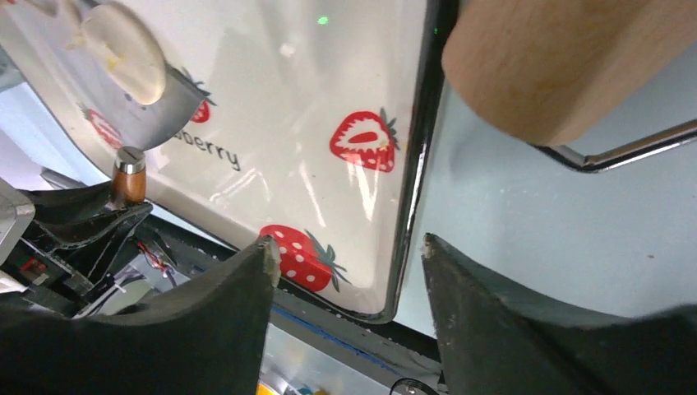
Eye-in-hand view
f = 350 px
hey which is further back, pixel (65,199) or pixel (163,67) pixel (65,199)
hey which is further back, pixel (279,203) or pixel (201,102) pixel (279,203)
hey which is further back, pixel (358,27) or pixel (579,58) pixel (358,27)
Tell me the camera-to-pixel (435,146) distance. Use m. 0.140
